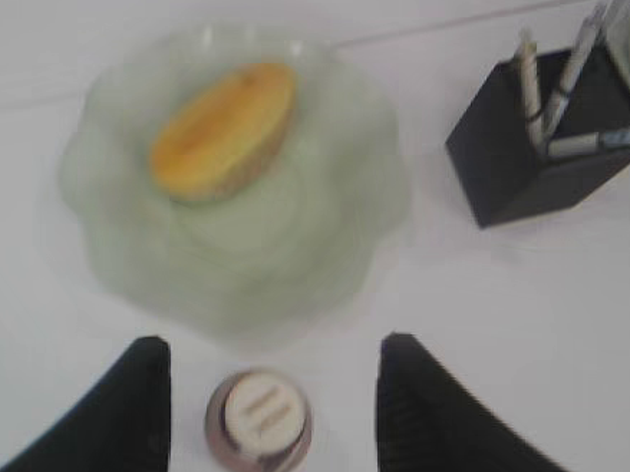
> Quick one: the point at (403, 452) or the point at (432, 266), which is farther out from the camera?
point at (432, 266)
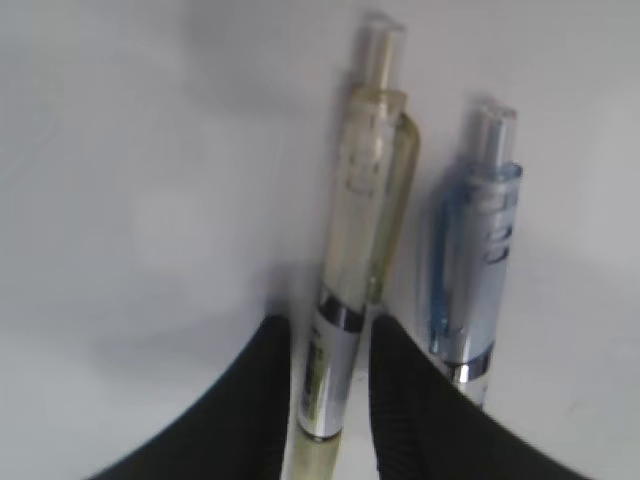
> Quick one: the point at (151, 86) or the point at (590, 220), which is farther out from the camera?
point at (590, 220)
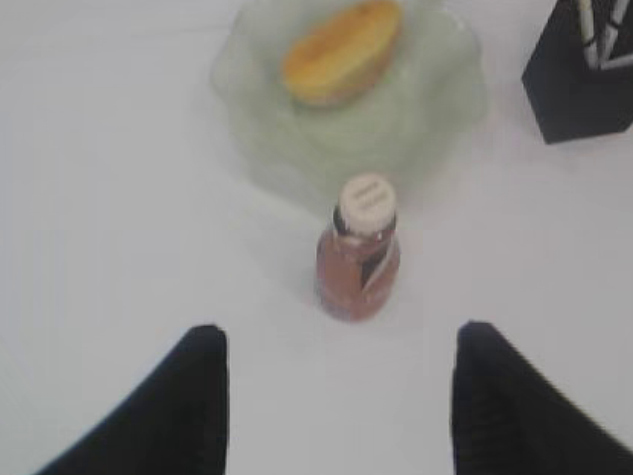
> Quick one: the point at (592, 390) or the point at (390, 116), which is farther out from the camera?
point at (390, 116)
